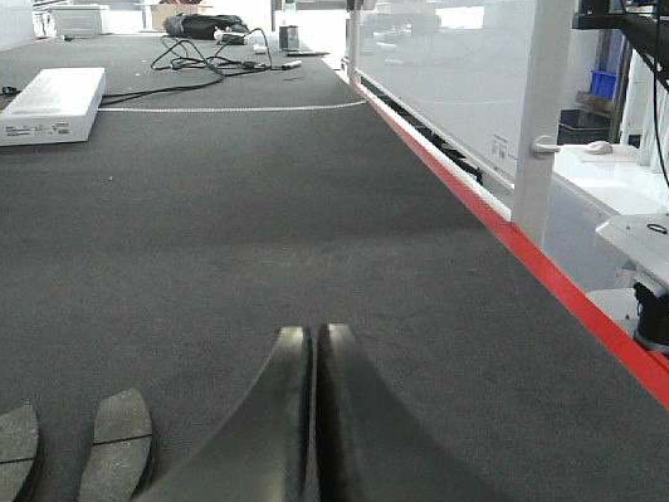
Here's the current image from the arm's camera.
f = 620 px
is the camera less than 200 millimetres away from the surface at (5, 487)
no
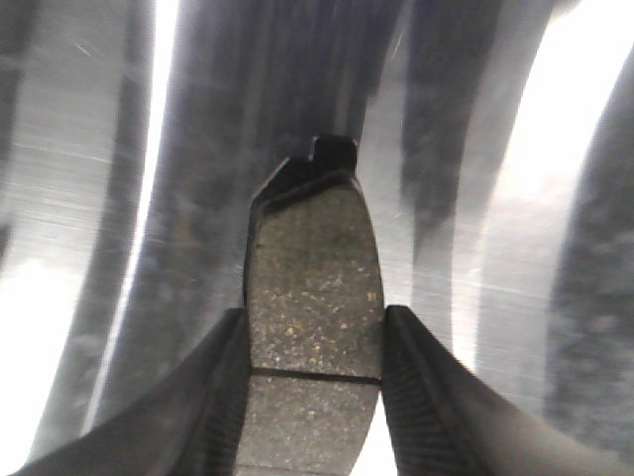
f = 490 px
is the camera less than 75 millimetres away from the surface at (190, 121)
no
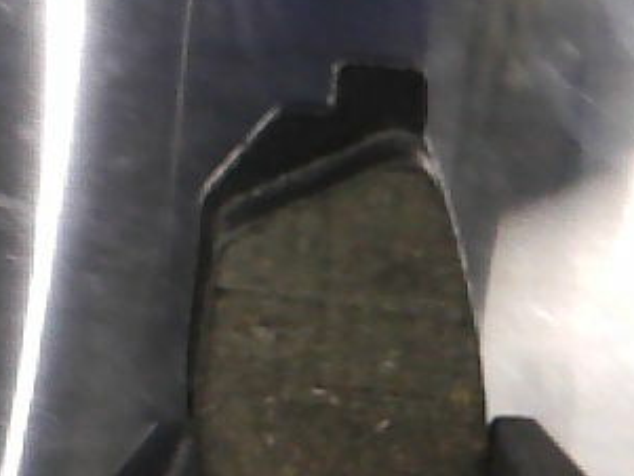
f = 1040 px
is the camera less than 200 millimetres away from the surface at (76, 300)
no
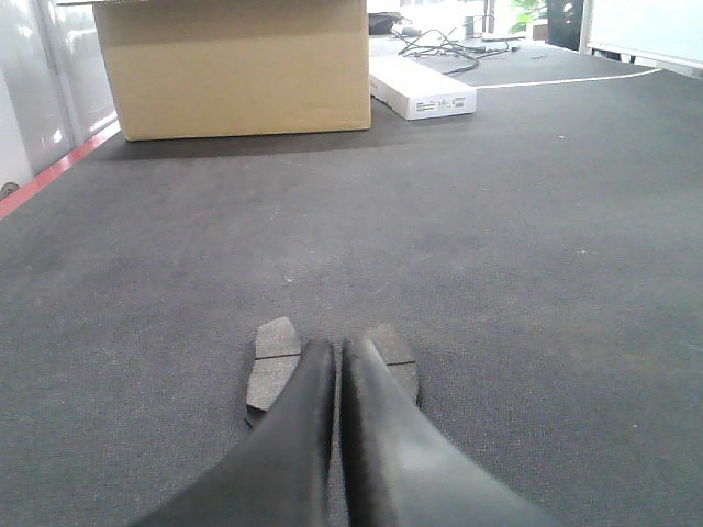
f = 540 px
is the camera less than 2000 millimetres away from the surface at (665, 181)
yes
